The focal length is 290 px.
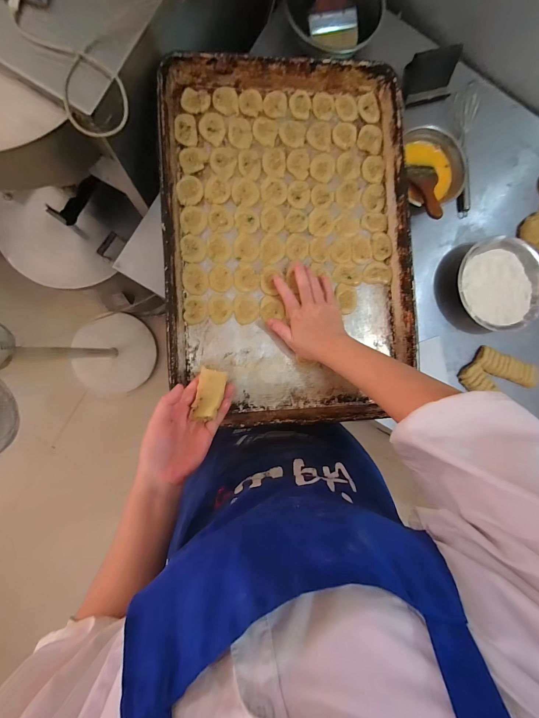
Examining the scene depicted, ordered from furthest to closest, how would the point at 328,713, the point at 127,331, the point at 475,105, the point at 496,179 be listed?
1. the point at 127,331
2. the point at 496,179
3. the point at 475,105
4. the point at 328,713

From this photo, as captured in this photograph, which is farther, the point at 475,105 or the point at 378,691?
the point at 475,105

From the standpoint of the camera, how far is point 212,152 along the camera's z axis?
49.6cm

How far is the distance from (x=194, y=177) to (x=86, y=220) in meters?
0.531

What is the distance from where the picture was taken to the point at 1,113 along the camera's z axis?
0.407 metres

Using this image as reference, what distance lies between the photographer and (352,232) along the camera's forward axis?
1.696 ft

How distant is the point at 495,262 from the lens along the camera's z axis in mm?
615

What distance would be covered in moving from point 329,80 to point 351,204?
0.222 meters

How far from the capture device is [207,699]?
0.168m

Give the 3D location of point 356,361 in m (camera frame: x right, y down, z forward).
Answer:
(0.125, 0.002, 0.419)

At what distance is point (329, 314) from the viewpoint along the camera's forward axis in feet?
1.536

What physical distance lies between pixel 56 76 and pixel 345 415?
0.650m

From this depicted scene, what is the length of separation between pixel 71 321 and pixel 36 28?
1.036m

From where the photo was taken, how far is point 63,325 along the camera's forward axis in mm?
1224

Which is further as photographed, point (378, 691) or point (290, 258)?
point (290, 258)

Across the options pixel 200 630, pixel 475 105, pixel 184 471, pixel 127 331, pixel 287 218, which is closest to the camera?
pixel 200 630

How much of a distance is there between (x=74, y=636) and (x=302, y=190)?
0.659 meters

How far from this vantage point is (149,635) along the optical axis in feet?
0.653

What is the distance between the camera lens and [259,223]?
50.4 centimetres

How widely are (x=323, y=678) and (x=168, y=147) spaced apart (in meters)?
0.625

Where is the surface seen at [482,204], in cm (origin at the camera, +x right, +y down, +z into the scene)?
(48.6, -35.5, 65.5)

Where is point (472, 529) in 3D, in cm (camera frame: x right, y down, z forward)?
(16.2, 13.5, 23.5)

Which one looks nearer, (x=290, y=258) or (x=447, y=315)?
(x=290, y=258)
